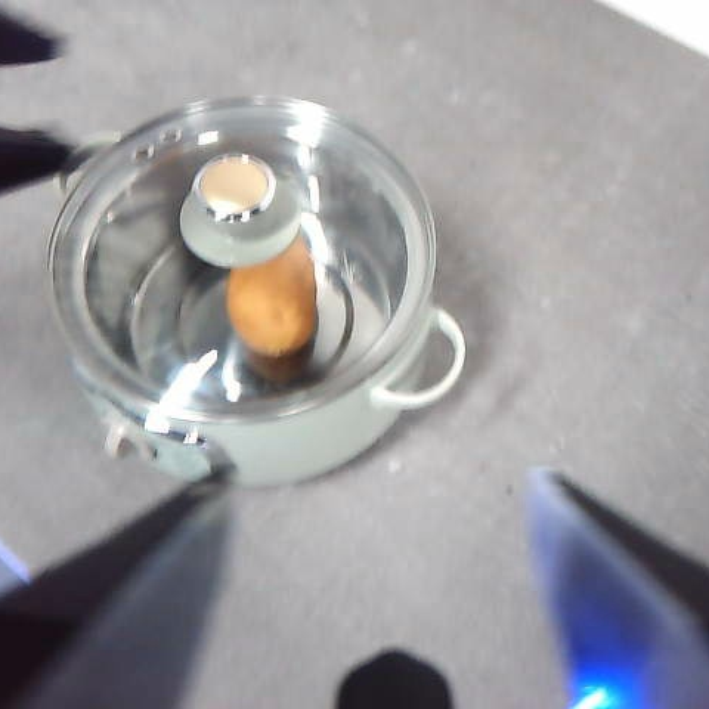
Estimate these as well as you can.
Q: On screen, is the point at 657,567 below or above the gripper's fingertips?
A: Below
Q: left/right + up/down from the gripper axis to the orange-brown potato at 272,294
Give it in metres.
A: Left: 0.073 meters, down: 0.051 meters
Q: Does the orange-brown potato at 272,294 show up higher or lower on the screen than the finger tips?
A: Higher
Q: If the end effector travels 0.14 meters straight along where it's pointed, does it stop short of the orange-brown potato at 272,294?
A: Yes
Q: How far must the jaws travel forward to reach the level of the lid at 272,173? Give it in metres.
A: ~0.270 meters
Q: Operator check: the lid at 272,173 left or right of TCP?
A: Left
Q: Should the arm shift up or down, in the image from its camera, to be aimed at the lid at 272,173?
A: Up
